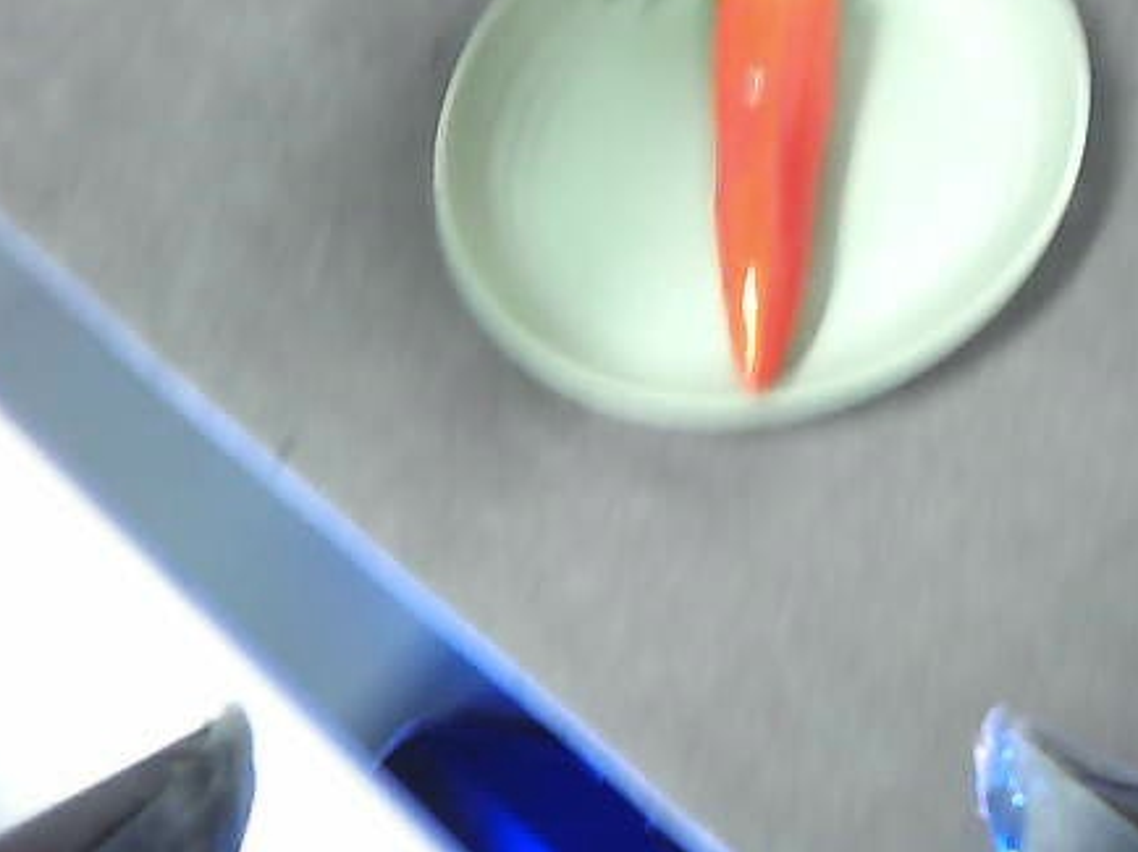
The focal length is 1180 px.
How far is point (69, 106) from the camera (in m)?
0.455
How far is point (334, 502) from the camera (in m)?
0.380
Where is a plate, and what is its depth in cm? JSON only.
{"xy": [551, 182], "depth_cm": 39.7}
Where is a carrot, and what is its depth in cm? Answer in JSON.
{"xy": [774, 137], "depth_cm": 34.4}
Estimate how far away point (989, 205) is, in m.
0.351
